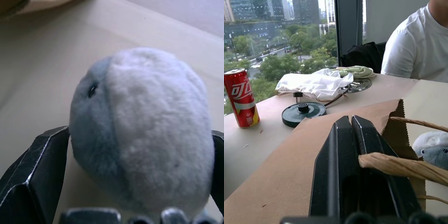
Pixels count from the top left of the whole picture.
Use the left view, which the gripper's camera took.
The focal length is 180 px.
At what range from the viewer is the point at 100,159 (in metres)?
0.07

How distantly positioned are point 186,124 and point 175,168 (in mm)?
16

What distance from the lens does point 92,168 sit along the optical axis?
7.2cm

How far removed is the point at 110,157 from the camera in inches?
2.68

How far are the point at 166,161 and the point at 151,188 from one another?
0.01 meters

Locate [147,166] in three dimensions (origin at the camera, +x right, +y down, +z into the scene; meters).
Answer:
(0.012, 0.019, 0.063)

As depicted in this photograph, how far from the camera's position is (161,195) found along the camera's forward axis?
0.209 feet

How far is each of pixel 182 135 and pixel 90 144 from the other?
0.113 feet

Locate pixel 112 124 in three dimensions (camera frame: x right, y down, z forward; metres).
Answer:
(0.000, 0.005, 0.067)

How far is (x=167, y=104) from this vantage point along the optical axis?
0.07 meters

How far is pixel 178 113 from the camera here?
65 mm

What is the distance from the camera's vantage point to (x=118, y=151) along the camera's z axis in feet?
0.22

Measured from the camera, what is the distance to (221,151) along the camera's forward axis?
0.07 meters

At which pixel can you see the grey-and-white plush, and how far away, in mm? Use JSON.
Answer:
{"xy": [143, 126], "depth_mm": 63}

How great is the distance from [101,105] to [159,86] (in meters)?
0.02
